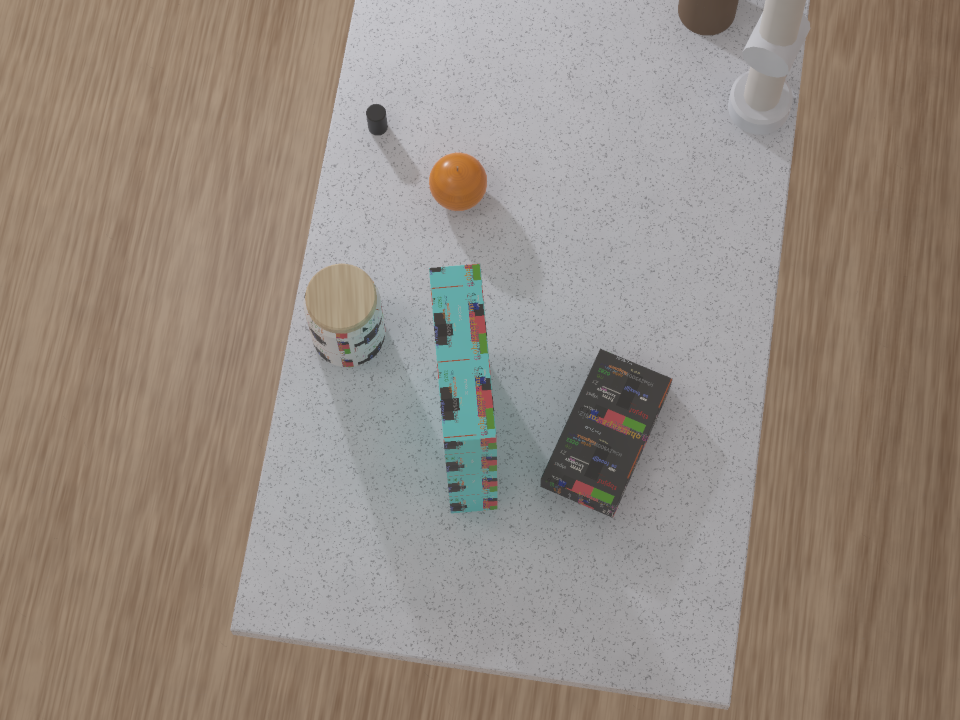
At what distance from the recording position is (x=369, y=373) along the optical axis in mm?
2311

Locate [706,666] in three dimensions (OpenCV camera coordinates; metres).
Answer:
(0.250, 0.338, 2.193)

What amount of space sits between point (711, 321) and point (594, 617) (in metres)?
0.379

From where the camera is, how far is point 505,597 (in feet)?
7.289

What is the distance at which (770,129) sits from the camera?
2.393 meters

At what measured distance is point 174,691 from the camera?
3111 mm

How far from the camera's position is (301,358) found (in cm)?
231.9

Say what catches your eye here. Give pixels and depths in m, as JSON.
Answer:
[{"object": "jar", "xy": [344, 315], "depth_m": 2.204}]

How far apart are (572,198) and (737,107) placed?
0.225m

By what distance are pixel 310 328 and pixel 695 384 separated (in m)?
0.449

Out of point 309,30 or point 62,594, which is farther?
point 309,30

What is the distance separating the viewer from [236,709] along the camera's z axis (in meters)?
3.100

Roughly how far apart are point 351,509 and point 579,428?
27.4 cm

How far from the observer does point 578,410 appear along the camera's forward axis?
2256mm

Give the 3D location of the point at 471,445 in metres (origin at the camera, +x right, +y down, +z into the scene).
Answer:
(-0.009, 0.086, 2.012)

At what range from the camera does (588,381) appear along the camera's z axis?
2.267m

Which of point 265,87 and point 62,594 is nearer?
point 62,594

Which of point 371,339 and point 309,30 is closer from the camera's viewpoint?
point 371,339
